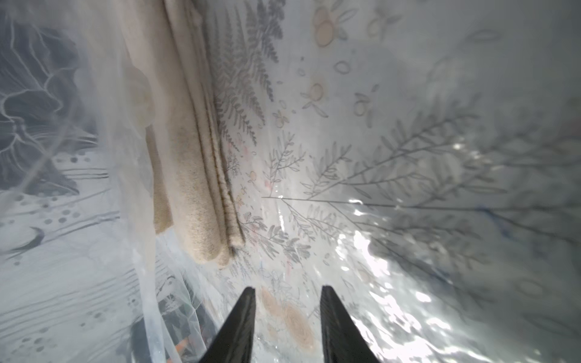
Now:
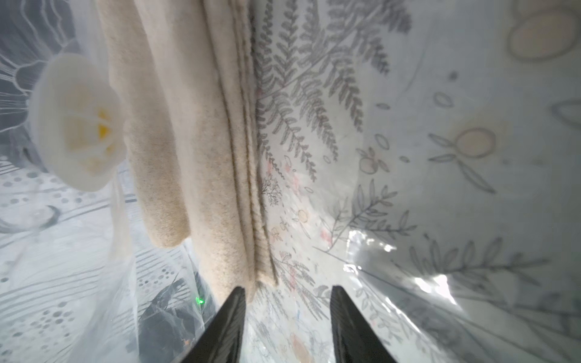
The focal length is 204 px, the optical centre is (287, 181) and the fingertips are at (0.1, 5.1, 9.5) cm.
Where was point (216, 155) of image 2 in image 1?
[185, 132]
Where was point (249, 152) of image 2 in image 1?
[211, 131]
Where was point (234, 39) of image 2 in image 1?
[193, 48]
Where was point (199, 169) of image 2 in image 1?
[173, 145]
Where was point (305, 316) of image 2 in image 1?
[265, 262]
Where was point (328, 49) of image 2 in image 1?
[250, 53]
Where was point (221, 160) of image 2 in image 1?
[189, 136]
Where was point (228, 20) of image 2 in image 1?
[187, 35]
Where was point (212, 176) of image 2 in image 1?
[183, 149]
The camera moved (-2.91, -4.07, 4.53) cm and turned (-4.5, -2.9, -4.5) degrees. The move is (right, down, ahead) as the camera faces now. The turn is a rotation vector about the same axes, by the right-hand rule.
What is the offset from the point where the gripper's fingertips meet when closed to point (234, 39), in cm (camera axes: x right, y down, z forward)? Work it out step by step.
Match in image 1: (193, 48)
Lens distortion: small
With the camera's turn undone = (193, 48) rotated by (4.5, 2.9, 4.5) degrees = (212, 20)
Shift in x = 212 - 234 = -22 px
Pixels from centre = 212 - 287 = -75 px
Depth = (focal length × move right - pixels from centre × move ahead) / shift = (204 × (-2.91) - (-75) × 4.53) / (-22) = (-593.64 - (-339.75)) / (-22) = -253.89 / (-22) = 11.5 cm
Right of the camera ≈ -3.0 cm
Down from the camera ≈ -7.5 cm
Offset = (right, down, depth) - fingertips = (-3.0, -7.5, 11.5) - (0.1, 5.1, 9.5) = (-3.1, -12.6, 2.0) cm
If I closed now, would that point be between the fingertips? no
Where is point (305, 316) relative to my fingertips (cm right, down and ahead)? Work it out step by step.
Match in image 1: (265, 262)
Lens distortion: small
With the camera's turn undone = (265, 262) rotated by (4.5, 2.9, 4.5) degrees = (270, 242)
Shift in y = 242 - 316 = -74 px
Pixels from centre = 242 - 181 = 61 px
Depth = (focal length × move down - pixels from centre × move ahead) / shift = (204 × (-4.07) - 61 × 4.53) / (-74) = (-830.28 - 276.33) / (-74) = -1106.61 / (-74) = 15.0 cm
Right of the camera ≈ 1.3 cm
Down from the camera ≈ 9.3 cm
Offset = (right, down, depth) - fingertips = (1.3, 9.3, 15.0) - (0.1, 5.1, 9.5) = (1.2, 4.2, 5.5) cm
If I closed now, would that point be between the fingertips? no
